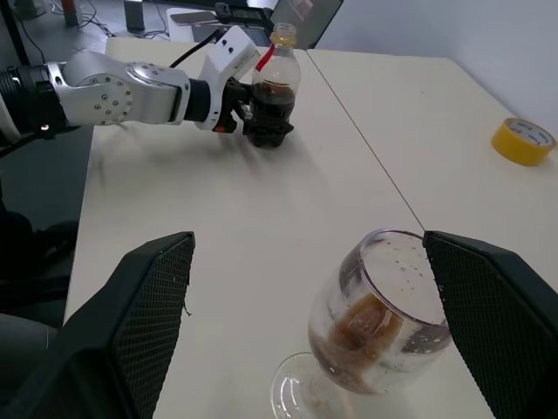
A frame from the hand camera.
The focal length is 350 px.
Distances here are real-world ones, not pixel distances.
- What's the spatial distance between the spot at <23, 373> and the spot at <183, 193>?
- Just about 30.1 centimeters.
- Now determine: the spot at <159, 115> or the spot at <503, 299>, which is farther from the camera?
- The spot at <159, 115> is further away.
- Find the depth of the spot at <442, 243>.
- 9.4 centimeters, roughly.
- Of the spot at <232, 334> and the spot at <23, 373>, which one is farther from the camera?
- The more distant is the spot at <23, 373>.
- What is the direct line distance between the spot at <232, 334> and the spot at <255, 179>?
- I get 20.2 centimeters.
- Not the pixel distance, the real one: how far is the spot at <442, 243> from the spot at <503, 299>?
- Somewhere around 2.7 centimeters.
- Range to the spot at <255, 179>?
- Approximately 43.7 centimeters.
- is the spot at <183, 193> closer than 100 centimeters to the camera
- yes
